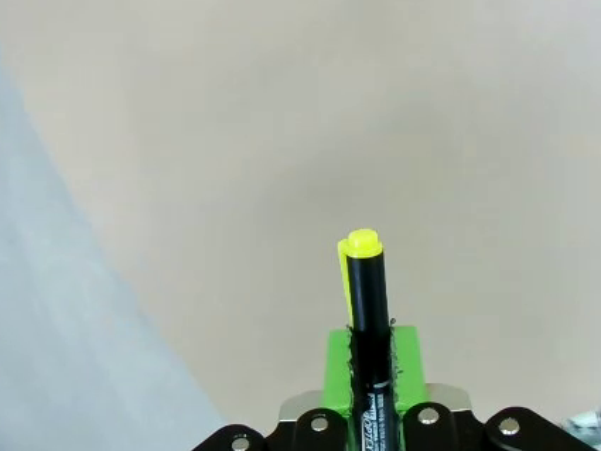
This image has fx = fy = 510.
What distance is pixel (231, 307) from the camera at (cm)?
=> about 38 centimetres
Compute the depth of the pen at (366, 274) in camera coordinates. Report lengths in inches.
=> about 5 inches
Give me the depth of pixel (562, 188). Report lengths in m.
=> about 0.29 metres
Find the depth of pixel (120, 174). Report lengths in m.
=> about 0.36 metres
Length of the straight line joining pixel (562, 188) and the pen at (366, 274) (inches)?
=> about 8 inches
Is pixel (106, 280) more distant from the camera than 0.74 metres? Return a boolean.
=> true
